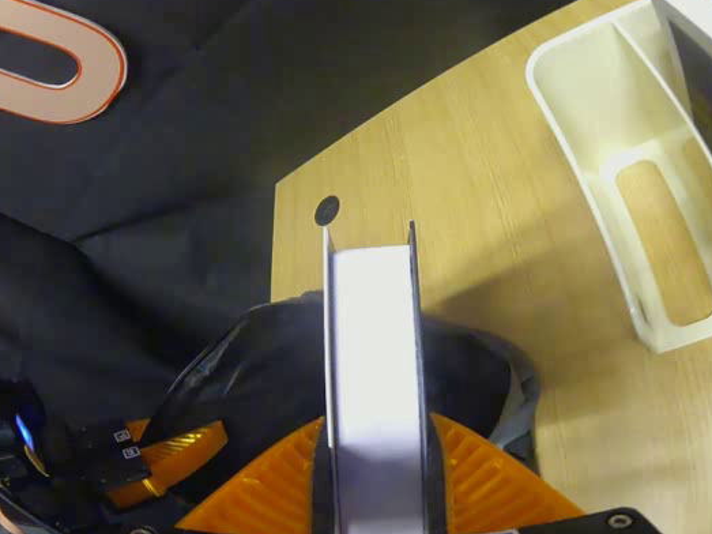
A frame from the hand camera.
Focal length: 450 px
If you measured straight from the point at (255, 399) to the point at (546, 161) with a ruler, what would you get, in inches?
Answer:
16.3 in.
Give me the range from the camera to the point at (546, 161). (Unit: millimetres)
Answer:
455 mm.
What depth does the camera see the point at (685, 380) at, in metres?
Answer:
0.286 m.
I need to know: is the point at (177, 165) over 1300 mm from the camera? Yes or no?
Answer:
No.
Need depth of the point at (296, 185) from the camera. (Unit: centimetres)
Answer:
81.9 cm.
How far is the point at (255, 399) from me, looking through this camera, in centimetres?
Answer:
31.8 cm.
